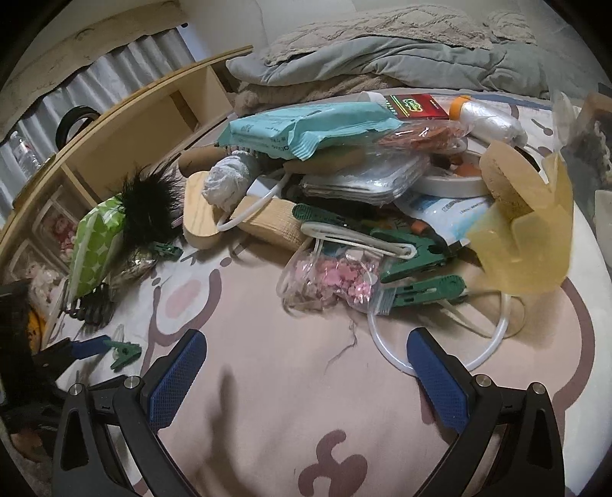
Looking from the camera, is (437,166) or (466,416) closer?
(466,416)

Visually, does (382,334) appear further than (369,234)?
No

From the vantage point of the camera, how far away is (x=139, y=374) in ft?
0.49

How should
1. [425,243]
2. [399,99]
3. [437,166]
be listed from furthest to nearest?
1. [399,99]
2. [437,166]
3. [425,243]

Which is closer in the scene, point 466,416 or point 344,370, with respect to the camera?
point 466,416

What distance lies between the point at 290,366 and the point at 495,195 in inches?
5.96

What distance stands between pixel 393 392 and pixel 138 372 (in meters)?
0.20

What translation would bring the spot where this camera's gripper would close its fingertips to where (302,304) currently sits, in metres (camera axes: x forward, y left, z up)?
(0.012, 0.004, 0.012)

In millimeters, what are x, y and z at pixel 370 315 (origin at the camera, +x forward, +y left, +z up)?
(120, -33, -28)

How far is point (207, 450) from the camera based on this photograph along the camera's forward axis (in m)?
0.09

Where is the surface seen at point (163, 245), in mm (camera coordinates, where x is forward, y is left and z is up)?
(250, 177, 22)

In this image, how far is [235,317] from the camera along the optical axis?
0.508 ft

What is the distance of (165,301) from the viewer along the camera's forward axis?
7.99 inches

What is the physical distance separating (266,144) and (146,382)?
15.1 centimetres

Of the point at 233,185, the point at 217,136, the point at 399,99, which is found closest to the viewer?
the point at 233,185

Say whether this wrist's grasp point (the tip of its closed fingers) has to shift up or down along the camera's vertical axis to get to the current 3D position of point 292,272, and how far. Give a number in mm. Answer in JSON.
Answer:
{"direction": "up", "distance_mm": 31}

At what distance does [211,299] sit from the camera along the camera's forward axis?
6.99 inches

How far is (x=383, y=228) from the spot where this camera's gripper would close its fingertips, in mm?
72

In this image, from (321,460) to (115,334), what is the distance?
0.869 ft

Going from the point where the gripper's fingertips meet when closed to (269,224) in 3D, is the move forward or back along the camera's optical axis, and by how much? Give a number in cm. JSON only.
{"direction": "forward", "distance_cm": 2.4}

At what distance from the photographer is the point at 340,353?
11.3cm

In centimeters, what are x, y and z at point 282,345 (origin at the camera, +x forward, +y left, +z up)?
(12.8, 1.4, -4.7)

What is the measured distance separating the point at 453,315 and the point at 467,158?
0.14 meters

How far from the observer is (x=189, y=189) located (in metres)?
0.22

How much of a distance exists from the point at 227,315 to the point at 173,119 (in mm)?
1116

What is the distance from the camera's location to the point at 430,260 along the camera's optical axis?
0.355 feet

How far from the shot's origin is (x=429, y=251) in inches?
4.50
